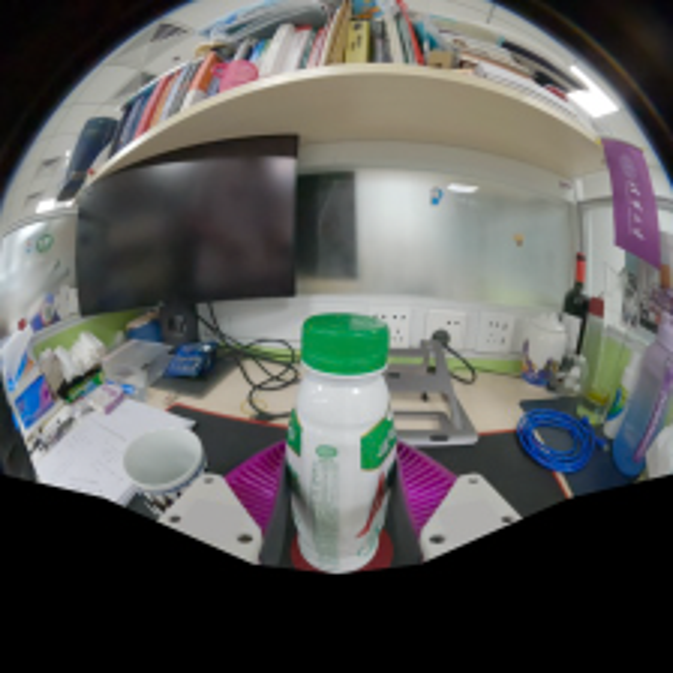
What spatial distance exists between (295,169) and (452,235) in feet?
1.079

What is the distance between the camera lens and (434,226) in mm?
467

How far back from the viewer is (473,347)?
1.619 ft

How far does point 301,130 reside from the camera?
0.373m

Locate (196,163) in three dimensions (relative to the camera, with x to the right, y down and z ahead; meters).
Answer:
(-0.273, -0.331, 0.367)

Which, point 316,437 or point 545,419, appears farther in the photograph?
point 545,419

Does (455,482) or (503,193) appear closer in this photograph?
(455,482)

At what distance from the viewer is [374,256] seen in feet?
1.651

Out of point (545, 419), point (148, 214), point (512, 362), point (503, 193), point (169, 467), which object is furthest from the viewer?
point (512, 362)

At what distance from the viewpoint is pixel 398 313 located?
49.8 cm

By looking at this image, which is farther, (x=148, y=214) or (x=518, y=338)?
(x=518, y=338)

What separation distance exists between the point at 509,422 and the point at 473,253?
332 mm

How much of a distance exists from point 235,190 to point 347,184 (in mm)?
218

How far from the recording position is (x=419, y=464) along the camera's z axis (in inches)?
4.26

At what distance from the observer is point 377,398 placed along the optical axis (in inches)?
3.87

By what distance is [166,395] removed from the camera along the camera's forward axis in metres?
0.404

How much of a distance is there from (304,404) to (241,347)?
20.37 inches

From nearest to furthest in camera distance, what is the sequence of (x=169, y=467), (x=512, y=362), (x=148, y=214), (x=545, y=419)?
(x=169, y=467), (x=545, y=419), (x=148, y=214), (x=512, y=362)

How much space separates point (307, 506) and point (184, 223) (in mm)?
503

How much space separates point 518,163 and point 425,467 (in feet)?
2.037

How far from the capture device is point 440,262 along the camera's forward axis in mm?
486

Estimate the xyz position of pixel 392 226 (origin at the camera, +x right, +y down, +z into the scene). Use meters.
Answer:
(0.106, -0.213, 0.481)

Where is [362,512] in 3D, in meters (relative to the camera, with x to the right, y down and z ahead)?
(0.011, 0.083, 0.102)
